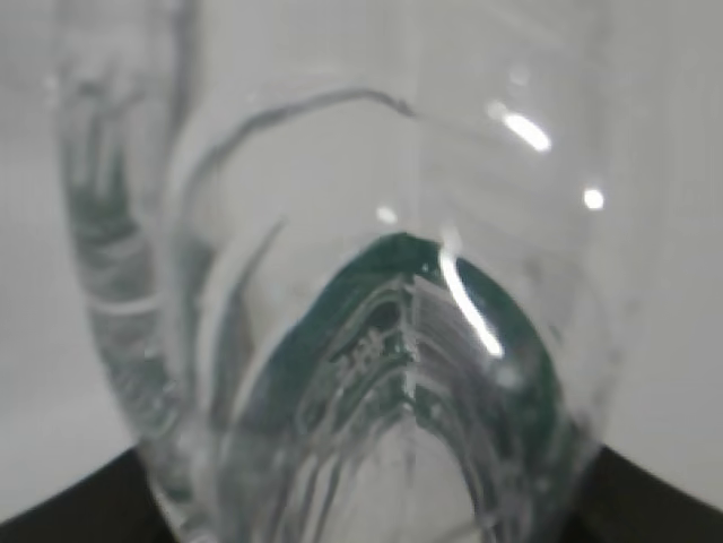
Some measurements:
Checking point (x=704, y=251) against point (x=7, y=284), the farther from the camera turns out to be point (x=704, y=251).
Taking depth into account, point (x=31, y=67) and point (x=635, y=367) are 0.374 metres apart.
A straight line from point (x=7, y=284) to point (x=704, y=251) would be 0.390 metres long.
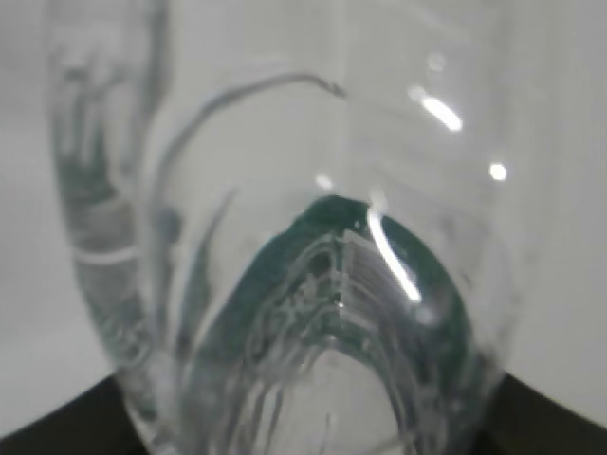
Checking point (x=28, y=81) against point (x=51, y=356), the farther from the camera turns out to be point (x=51, y=356).
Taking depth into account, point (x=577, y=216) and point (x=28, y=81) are 0.379 metres apart.
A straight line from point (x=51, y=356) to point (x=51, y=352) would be 0.003 metres long.
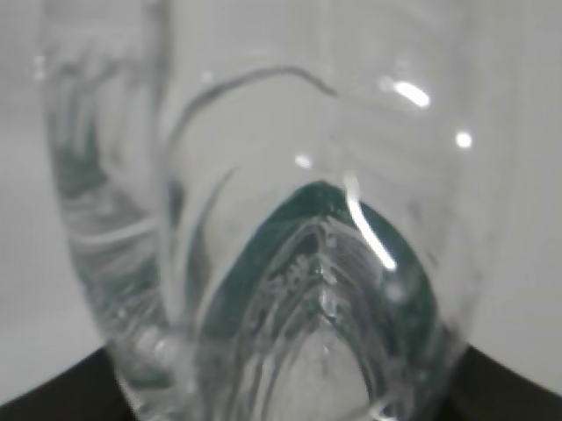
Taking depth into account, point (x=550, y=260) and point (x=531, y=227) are 0.029 metres apart.
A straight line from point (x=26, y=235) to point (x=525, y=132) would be 0.376 metres long.
